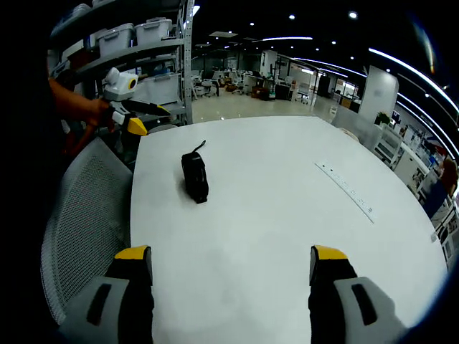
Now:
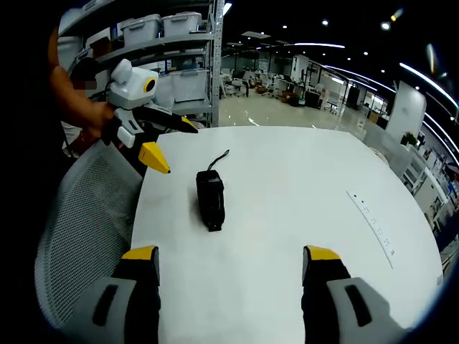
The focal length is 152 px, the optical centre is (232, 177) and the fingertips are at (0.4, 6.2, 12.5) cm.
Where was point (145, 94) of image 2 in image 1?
[130, 90]
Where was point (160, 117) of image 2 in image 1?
[141, 106]
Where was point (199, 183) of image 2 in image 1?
[184, 163]
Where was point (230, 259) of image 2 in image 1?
[219, 234]
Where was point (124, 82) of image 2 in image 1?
[114, 83]
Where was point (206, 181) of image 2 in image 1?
[190, 160]
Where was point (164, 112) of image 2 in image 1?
[144, 102]
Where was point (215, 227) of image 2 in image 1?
[201, 199]
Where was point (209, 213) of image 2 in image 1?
[194, 185]
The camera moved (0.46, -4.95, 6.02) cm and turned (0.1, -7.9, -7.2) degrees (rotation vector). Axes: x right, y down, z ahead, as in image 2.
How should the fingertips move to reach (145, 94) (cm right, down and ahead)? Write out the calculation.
Same point in image 1: (130, 90)
Lens distortion: too large to triangulate
Depth by eye ≈ 19.1 cm
Right of the camera ≈ -14.1 cm
Down from the camera ≈ -13.5 cm
From the fingertips = (right, down, depth) − fingertips = (-14.1, -13.5, 19.1) − (0.4, 6.2, 12.5) = (-14.5, -19.7, 6.6) cm
Would the fingertips close on that exact spot? no
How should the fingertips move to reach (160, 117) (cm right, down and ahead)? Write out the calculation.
Same point in image 1: (141, 106)
Lens distortion: too large to triangulate
Depth by eye ≈ 24.3 cm
Right of the camera ≈ -13.4 cm
Down from the camera ≈ -11.2 cm
From the fingertips = (right, down, depth) − fingertips = (-13.4, -11.2, 24.3) − (0.4, 6.2, 12.5) = (-13.8, -17.4, 11.8) cm
Would the fingertips close on that exact spot? no
